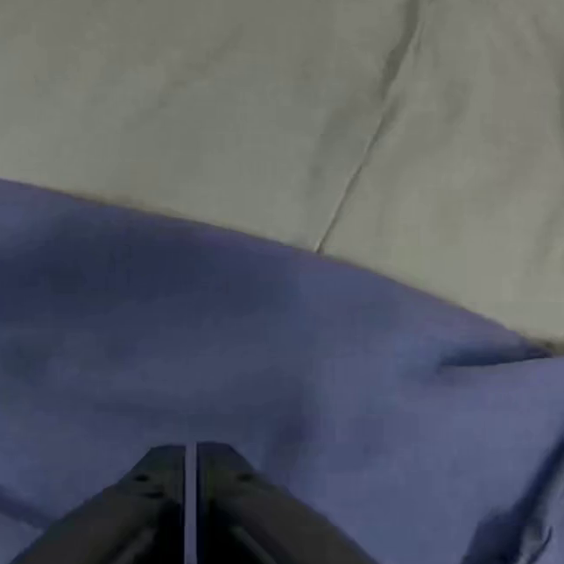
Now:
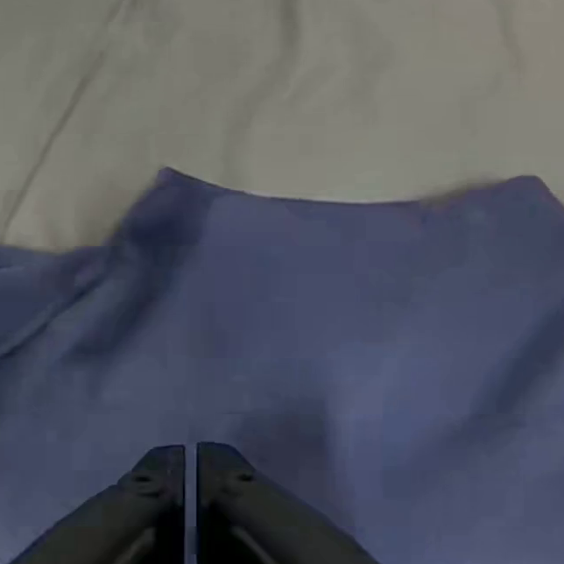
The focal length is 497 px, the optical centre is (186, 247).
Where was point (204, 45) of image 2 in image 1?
[498, 131]
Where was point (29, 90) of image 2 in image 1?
[300, 107]
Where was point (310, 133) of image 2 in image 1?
out of view
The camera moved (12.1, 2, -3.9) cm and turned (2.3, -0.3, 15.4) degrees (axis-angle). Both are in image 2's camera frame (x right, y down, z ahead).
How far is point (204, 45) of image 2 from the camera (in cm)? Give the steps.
Same point in image 1: (498, 131)
Lens distortion: too large to triangulate
Estimated depth ≈ 24.4 cm
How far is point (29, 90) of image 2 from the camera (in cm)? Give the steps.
Same point in image 1: (300, 107)
Lens distortion: too large to triangulate
Estimated depth ≈ 25.5 cm
